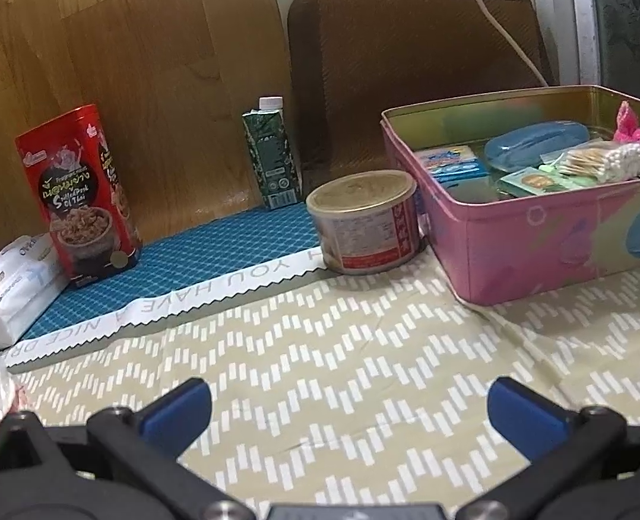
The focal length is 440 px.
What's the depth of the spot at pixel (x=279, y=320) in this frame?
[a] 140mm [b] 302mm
b
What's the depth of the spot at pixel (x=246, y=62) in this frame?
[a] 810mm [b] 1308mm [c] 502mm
c
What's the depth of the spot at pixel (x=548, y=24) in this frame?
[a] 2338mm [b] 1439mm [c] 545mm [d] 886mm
c
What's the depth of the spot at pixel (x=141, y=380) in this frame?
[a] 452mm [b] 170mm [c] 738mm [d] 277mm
d
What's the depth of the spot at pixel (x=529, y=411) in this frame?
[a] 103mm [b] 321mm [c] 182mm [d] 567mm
a
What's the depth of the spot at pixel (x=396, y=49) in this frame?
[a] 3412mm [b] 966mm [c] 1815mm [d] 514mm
d
